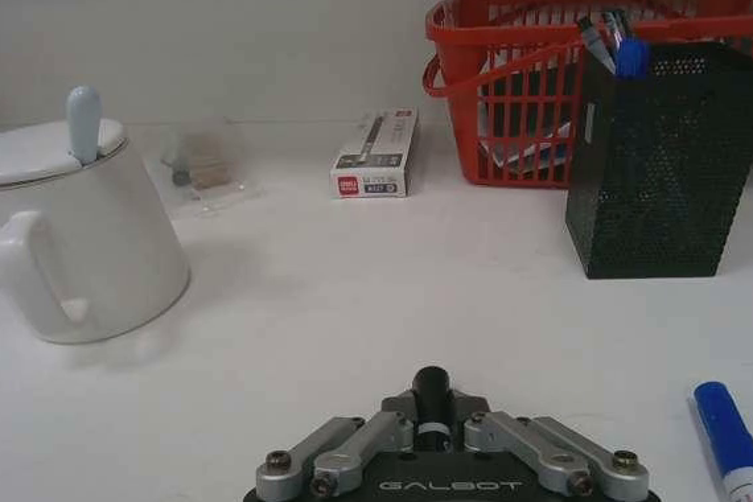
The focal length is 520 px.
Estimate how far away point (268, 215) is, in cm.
38.6
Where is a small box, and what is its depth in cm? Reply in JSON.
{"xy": [370, 165], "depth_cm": 39.1}
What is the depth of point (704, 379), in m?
0.230
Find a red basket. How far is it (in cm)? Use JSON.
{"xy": [509, 60], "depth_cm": 32.7}
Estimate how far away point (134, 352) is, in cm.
27.2
